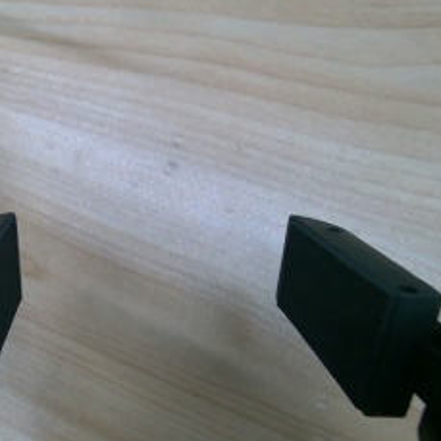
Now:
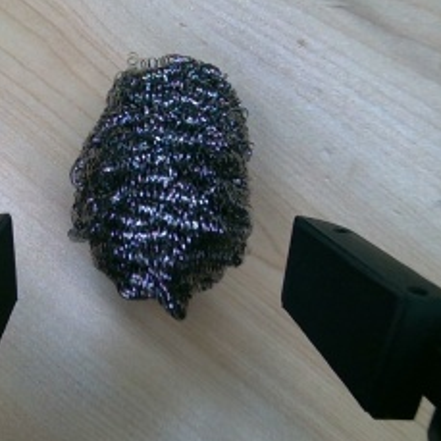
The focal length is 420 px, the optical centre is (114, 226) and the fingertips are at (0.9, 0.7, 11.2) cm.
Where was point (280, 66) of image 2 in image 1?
out of view
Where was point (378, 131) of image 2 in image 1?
[92, 120]
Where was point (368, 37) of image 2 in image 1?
[61, 53]
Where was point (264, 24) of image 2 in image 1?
out of view
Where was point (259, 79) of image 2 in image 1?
out of view
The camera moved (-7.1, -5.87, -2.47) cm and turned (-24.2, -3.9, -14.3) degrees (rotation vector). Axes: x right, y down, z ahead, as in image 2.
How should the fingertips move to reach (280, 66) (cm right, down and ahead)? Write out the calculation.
Same point in image 1: out of view, so can't triangulate
Depth ≈ 14.1 cm
Right of the camera = (x − centre x) × depth / focal length = (280 − 114) × 14.1 / 420 = 5.6 cm
Down from the camera = (y − centre y) × depth / focal length = (66 − 226) × 14.1 / 420 = -5.4 cm
Offset = (right, down, depth) − fingertips = (5.6, -5.4, 14.1) − (0.9, 0.7, 11.2) = (4.7, -6.1, 2.9) cm
Between the fingers? no
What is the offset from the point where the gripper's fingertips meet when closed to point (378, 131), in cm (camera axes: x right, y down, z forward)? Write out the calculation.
Same point in image 1: (92, 120)
Lens distortion: small
With the camera's turn undone = (92, 120) rotated by (24.2, 3.9, 14.3) degrees = (178, -104)
Disparity in y = -104 − 131 = -235 px
Pixels from centre = -104 − 226 = -330 px
Depth = (focal length × move down − pixels from centre × move ahead) / disparity = (420 × (-5.87) − (-330) × (-2.47)) / (-235) = (-2465.4 − 815.1) / (-235) = -3280.5 / (-235) = 14.0 cm
Right of the camera = (x − centre x) × depth / focal length = (378 − 114) × 14.0 / 420 = 8.8 cm
Down from the camera = (y − centre y) × depth / focal length = (131 − 226) × 14.0 / 420 = -3.2 cm
Offset = (right, down, depth) − fingertips = (8.8, -3.2, 14.0) − (0.9, 0.7, 11.2) = (7.9, -3.9, 2.8) cm
Between the fingers? no
